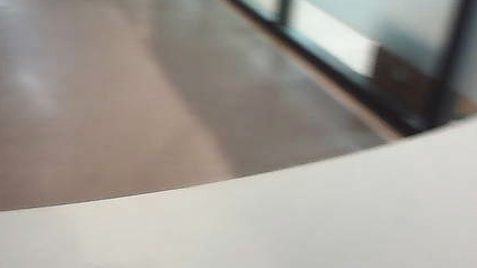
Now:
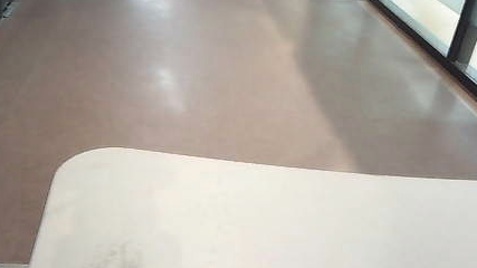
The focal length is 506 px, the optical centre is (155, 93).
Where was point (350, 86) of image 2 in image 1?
[198, 64]
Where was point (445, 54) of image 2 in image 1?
[272, 21]
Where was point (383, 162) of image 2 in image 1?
[236, 131]
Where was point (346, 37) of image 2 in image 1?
[189, 17]
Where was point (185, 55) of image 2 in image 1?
[39, 60]
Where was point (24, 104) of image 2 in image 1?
out of view
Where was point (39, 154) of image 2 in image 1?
out of view
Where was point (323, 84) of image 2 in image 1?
[174, 66]
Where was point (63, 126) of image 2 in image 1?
out of view
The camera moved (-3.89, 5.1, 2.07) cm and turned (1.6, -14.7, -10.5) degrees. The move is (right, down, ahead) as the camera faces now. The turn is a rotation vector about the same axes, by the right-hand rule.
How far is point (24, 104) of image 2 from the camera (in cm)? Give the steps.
Match in image 1: out of view, so can't triangulate
Depth by eye ≈ 179.7 cm
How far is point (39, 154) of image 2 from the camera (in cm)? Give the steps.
Match in image 1: out of view, so can't triangulate
Depth by eye ≈ 154.2 cm
